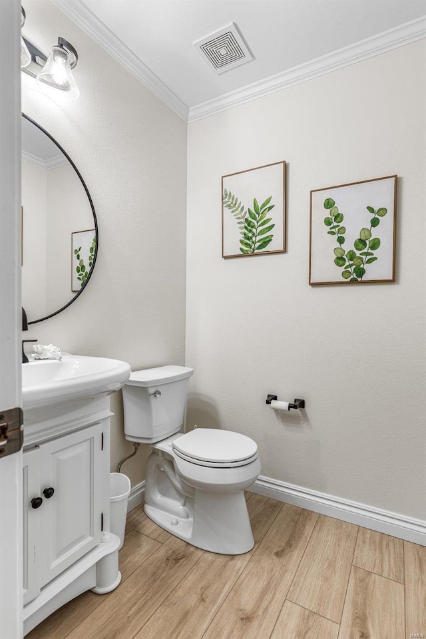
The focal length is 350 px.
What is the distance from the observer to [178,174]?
232 centimetres

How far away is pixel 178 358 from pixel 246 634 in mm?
1454

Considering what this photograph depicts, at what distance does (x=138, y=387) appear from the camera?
1781 mm

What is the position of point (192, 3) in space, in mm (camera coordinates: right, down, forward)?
(-94, -1412, 1572)

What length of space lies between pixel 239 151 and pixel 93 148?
3.00ft

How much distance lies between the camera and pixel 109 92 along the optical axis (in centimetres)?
180

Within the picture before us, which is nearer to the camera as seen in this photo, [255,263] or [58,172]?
[58,172]

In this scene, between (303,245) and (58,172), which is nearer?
(58,172)

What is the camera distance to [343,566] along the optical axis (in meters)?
1.54

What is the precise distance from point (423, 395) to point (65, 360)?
1.66 m

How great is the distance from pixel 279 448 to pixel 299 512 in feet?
1.14

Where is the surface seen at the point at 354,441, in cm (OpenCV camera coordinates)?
(75, 65, 187)

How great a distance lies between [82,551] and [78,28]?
7.31 ft

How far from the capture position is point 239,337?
2219 millimetres

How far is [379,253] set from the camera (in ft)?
5.82

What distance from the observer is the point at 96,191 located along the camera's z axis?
1.74 metres

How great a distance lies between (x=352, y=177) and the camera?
1848 millimetres

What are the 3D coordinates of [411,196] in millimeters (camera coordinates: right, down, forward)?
(967, -598, 1712)

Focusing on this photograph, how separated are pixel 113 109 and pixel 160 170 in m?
0.42

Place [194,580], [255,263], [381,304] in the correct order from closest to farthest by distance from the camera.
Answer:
[194,580], [381,304], [255,263]

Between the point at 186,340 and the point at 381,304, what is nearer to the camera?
the point at 381,304

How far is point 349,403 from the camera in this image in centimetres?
188

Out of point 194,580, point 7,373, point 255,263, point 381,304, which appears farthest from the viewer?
point 255,263
